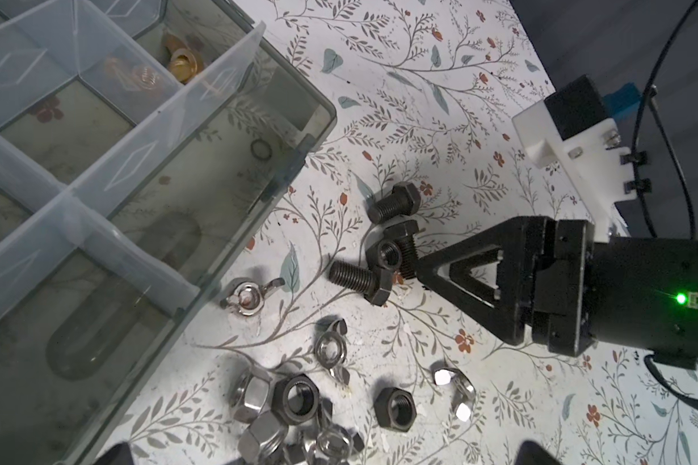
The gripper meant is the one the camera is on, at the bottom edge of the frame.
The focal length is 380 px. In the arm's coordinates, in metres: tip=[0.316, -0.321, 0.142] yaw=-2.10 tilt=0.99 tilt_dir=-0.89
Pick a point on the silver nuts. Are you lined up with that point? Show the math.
Silver nuts: at (249, 404)
Where the gripper would land if lowered vertically: (208, 447)
Offset right in the image ≈ 0.013 m
Offset up in the image ≈ 0.018 m
Image right, in the arm's axes = (cos(yaw), sin(yaw)) = (cos(-2.10), sin(-2.10)) = (-0.505, -0.863)
Image up, in the arm's axes = (-sin(yaw), cos(yaw)) = (0.863, -0.505)
Move = offset right × image right + offset up × image up = 0.013 × (-0.505, -0.863) + 0.018 × (0.863, -0.505) = (0.009, -0.020) m
New position = tip + move = (0.316, -0.321) + (0.009, -0.020) = (0.325, -0.341) m
Length of the move = √(0.009² + (-0.020)²) = 0.022 m
Lined up (within 0.02 m)? 0.022 ≥ 0.02, so no
